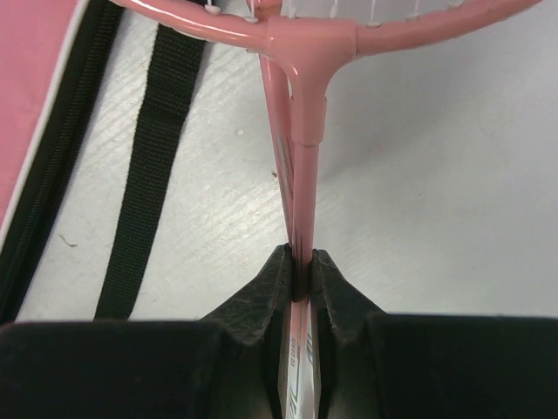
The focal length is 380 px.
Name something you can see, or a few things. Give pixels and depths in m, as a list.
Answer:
- throat [308, 44]: 0.097 m
- black strap [146, 201]: 0.186 m

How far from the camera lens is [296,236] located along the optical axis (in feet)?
0.426

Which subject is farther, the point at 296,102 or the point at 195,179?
the point at 195,179

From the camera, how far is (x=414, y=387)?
0.096 feet

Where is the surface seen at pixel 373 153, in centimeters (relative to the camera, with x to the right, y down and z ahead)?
(4.4, -2.6, 17.0)

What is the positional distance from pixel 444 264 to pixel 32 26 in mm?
214

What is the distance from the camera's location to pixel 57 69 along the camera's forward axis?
0.159m

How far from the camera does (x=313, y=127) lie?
0.360 feet

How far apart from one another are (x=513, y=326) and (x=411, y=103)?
0.473ft

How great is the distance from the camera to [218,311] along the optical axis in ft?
0.282

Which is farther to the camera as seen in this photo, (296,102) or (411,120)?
(411,120)

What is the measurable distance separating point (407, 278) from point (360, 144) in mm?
82

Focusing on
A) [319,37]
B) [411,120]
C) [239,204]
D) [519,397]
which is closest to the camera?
[519,397]

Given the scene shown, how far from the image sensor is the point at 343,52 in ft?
0.320

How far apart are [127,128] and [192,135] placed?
0.091ft

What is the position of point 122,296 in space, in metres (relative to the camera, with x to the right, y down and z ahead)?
(-0.085, 0.047, 0.213)

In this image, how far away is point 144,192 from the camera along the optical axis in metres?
0.184

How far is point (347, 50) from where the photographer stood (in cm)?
9.7
